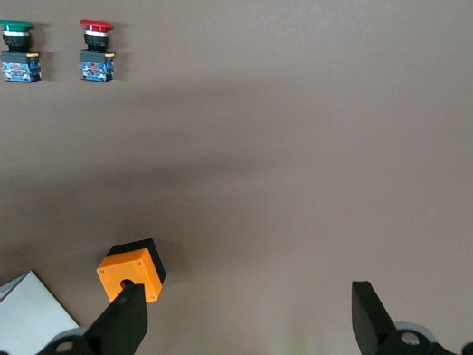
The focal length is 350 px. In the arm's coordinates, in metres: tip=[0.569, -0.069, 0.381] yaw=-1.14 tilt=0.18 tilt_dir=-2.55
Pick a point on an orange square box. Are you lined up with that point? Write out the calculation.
Orange square box: at (120, 270)
Going straight down, the gripper lands at: (255, 127)
Gap right in the picture ≈ -0.208 m
Gap up in the picture ≈ -0.201 m
Picture right, in the arm's axes = (cos(yaw), sin(yaw)) = (cos(-1.14), sin(-1.14)) = (0.418, -0.909)
Picture up, in the arm's axes = (-sin(yaw), cos(yaw)) = (0.909, 0.418)
Move = gap right × picture right + gap up × picture up = -0.208 × (0.418, -0.909) + (-0.201) × (0.909, 0.418) = (-0.270, 0.105) m
Goal = tip + move = (0.569, -0.069) + (-0.270, 0.105) = (0.299, 0.036) m
Distance to move = √((-0.270)² + 0.105²) = 0.290 m
Lined up (within 0.02 m)? 0.290 ≥ 0.02, so no
